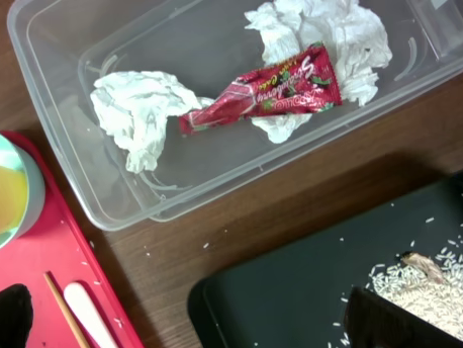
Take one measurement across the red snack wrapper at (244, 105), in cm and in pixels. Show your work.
Physical size ≈ 13.3 cm
Opposite edges: (182, 128), (333, 72)
Size in the image = √((333 − 182)² + (128 − 72)²) = 161 px
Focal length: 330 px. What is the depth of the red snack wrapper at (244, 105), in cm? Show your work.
Depth = focal length × physical size / size in the image = 330 × 13.3 / 161 = 27.3 cm
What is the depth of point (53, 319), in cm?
33.0
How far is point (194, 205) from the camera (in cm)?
31.1
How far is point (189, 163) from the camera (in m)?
0.312
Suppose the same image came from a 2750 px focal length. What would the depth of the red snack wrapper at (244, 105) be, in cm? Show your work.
Depth = focal length × physical size / size in the image = 2750 × 13.3 / 161 = 227.2 cm
